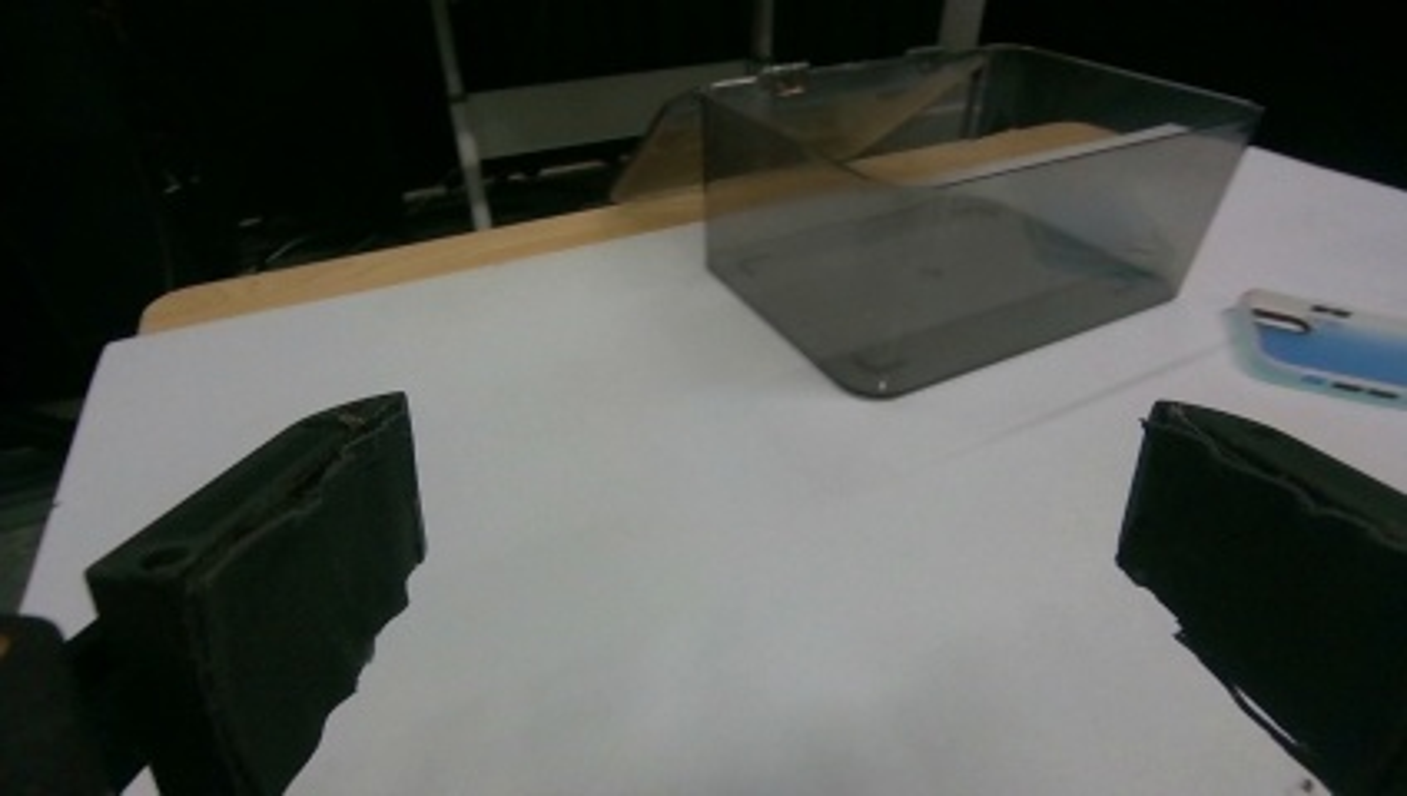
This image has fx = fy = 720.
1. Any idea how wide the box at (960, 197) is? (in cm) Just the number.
25.8
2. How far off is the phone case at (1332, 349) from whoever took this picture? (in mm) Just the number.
350
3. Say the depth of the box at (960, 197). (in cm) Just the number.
26.9
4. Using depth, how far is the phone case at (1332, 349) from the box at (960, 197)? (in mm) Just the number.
233
